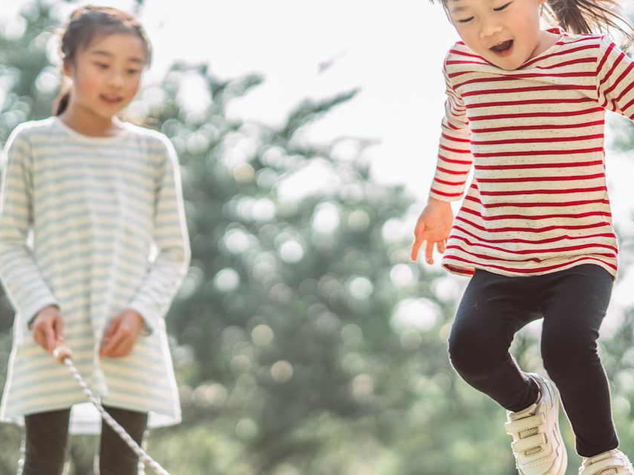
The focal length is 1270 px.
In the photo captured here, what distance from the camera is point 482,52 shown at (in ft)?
13.4

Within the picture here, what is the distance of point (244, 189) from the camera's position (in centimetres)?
2244

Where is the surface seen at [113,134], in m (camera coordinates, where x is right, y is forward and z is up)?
(-0.78, 4.91, 0.39)

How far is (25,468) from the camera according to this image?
181 inches

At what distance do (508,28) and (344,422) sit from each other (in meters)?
27.2

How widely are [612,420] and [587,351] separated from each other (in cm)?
34

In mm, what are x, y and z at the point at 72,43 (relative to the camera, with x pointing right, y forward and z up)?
(-914, 4813, 727)

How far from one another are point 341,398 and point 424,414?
5.48 m

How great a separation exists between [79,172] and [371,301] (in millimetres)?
23398

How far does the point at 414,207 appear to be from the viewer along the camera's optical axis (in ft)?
87.5

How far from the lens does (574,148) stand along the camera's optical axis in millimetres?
4042

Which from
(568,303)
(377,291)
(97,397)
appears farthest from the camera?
(377,291)

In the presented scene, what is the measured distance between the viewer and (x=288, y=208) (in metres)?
26.0

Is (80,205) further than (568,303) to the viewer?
Yes

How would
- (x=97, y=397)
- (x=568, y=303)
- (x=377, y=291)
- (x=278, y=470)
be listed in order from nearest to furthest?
(x=568, y=303) → (x=97, y=397) → (x=377, y=291) → (x=278, y=470)

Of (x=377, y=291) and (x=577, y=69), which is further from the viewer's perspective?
(x=377, y=291)

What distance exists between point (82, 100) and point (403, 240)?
2347 centimetres

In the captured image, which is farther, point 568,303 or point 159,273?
point 159,273

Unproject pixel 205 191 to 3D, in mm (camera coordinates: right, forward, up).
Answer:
(-1940, 22356, 801)

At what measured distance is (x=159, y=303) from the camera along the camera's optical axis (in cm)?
472

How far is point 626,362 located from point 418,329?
9216mm

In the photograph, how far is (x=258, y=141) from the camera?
22.1 meters

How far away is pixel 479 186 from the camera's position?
415 centimetres
